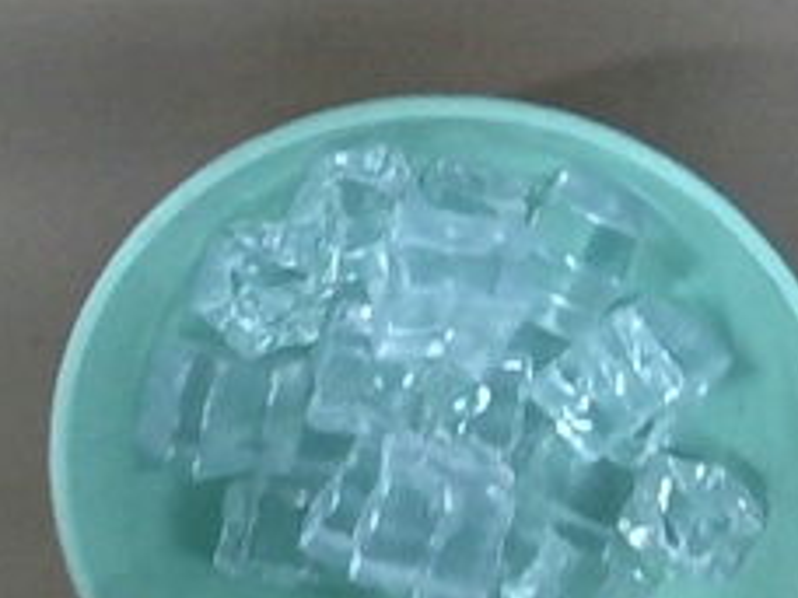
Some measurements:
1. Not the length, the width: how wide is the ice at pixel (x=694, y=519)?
2.4cm.
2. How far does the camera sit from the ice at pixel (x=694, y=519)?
25.7cm.
